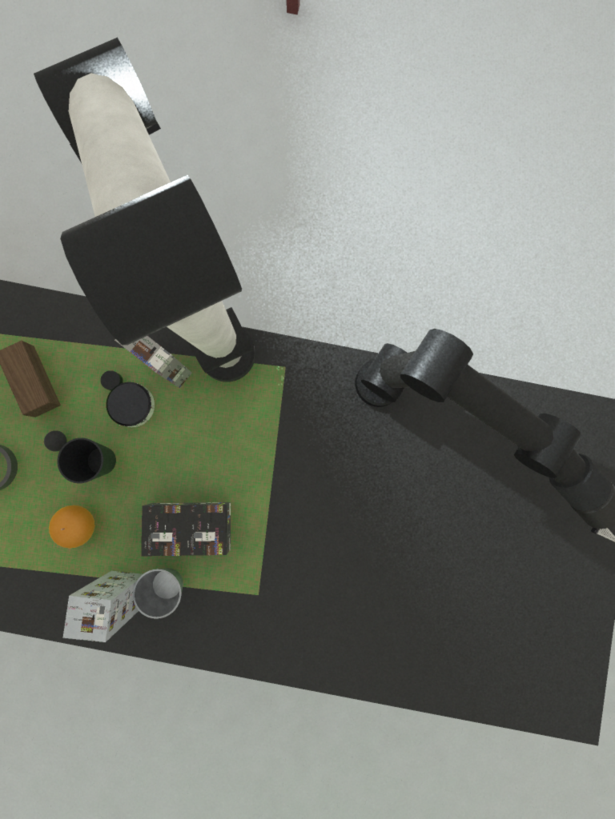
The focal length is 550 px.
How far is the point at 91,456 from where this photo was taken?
105.7cm

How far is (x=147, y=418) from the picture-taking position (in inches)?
41.47

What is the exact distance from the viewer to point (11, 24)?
78.60 inches

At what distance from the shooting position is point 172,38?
200.5cm

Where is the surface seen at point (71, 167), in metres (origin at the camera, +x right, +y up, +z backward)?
(-0.838, 0.861, -1.949)

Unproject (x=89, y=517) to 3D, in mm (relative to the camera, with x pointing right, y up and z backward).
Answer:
(-400, -199, -1006)

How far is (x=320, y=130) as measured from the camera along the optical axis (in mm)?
1983

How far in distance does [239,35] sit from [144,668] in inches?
88.47

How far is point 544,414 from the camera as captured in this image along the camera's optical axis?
2.819ft

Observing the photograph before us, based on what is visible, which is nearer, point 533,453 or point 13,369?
point 533,453

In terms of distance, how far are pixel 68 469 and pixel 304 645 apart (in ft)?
1.783

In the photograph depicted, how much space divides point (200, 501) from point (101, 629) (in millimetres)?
290

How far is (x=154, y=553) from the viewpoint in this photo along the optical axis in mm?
981

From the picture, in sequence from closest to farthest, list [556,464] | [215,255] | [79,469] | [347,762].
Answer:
[215,255]
[556,464]
[79,469]
[347,762]

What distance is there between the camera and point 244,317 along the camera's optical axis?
1909mm

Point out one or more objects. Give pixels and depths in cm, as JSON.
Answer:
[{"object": "cup", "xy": [158, 593], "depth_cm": 103.5}]

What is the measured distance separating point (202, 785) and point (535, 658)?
4.198ft

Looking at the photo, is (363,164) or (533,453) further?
(363,164)
